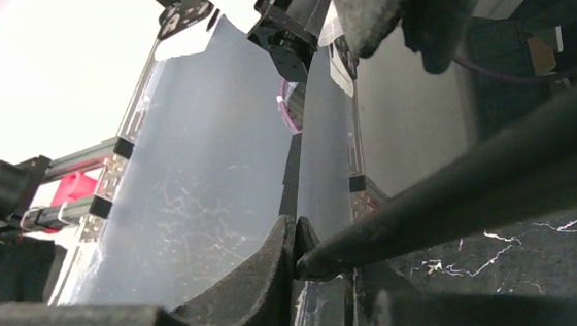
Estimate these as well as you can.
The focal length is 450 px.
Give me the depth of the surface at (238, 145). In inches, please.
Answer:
23.1 in
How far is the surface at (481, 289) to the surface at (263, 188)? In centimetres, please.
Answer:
27.6 cm
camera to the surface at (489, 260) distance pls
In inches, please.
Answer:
12.0 in
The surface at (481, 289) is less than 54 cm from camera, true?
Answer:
Yep
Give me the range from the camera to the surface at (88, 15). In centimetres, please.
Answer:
128.4 cm
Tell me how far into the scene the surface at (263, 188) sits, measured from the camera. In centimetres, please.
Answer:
51.5 cm
